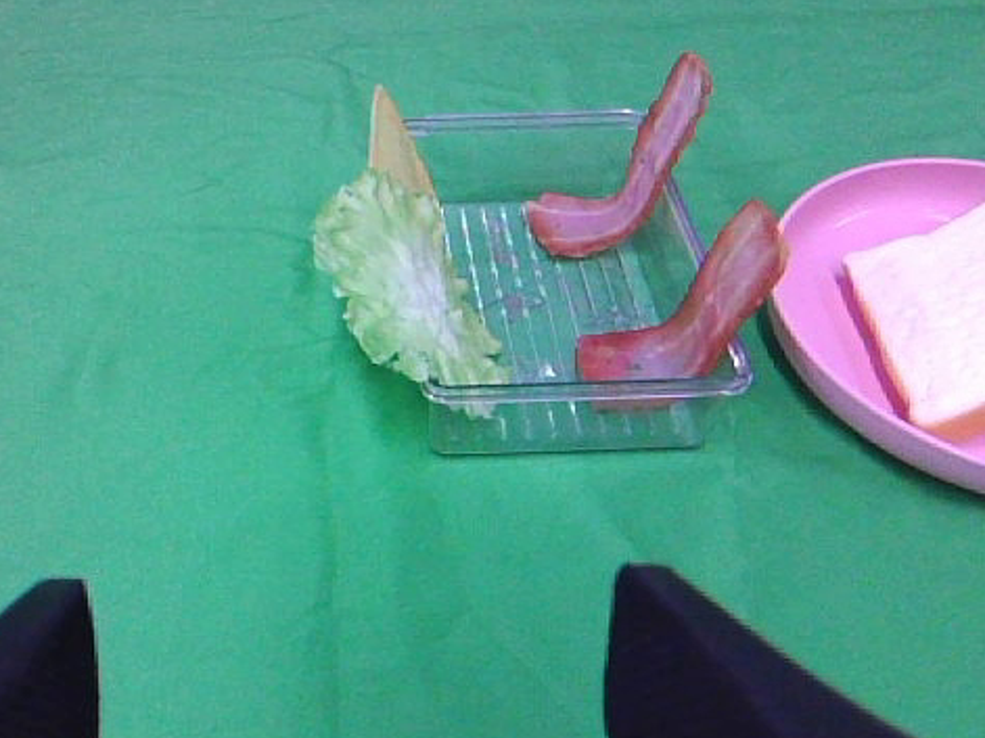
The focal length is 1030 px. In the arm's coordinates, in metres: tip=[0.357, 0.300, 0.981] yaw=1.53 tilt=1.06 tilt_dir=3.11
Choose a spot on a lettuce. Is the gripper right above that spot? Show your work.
Lettuce: at (379, 245)
Where the gripper would land: below the picture
Gap right in the picture ≈ 0.019 m
Gap up in the picture ≈ 0.272 m
Picture right, in the arm's axes = (cos(yaw), sin(yaw)) = (cos(1.53), sin(1.53)) = (0.041, 0.999)
Picture up, in the arm's axes = (-sin(yaw), cos(yaw)) = (-0.999, 0.041)
Move = gap right * picture right + gap up * picture up = 0.019 * (0.041, 0.999) + 0.272 * (-0.999, 0.041) = (-0.271, 0.030) m
Goal = tip + move = (0.357, 0.300) + (-0.271, 0.030) = (0.086, 0.330) m
Length of the move = sqrt((-0.271)^2 + 0.030^2) = 0.273 m
Lined up (within 0.02 m)? 0.273 >= 0.02, so no
